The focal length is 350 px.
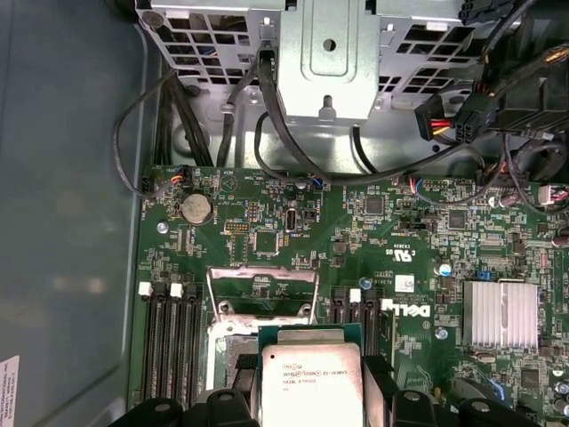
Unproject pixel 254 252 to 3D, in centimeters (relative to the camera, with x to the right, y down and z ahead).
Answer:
(-1.9, 2.3, 24.3)

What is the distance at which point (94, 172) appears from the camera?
0.190 m

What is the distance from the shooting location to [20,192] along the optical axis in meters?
0.135

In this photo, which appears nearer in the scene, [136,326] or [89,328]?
[89,328]

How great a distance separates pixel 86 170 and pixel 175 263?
8.7cm

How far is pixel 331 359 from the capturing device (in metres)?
0.143

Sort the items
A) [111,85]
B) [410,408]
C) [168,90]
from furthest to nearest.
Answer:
[168,90] → [111,85] → [410,408]

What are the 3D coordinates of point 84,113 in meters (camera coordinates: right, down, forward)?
(-0.101, -0.053, 0.176)

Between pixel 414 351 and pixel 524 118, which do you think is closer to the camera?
pixel 524 118

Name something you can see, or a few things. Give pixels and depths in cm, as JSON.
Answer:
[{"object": "finned heat sink", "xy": [502, 313], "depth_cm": 22.9}, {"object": "cpu cover", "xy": [262, 286], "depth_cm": 24.1}]

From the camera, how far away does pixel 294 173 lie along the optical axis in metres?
0.248

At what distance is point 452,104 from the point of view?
26.6cm

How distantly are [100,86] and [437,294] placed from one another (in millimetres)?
245

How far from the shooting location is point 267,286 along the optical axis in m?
0.241

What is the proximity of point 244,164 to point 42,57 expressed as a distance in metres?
0.140

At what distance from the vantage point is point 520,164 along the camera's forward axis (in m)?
0.254

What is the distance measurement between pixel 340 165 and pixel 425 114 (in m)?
0.072

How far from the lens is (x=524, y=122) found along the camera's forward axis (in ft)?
0.626
